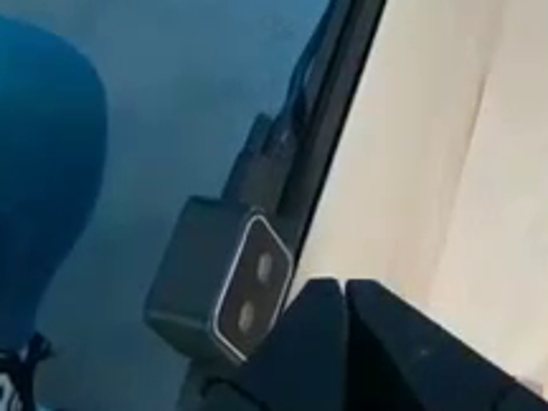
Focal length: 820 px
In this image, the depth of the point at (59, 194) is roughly 0.89 metres.
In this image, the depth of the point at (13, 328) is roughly 1.05 metres.
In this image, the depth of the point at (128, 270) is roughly 1.29 metres.
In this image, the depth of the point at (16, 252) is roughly 0.93 metres.
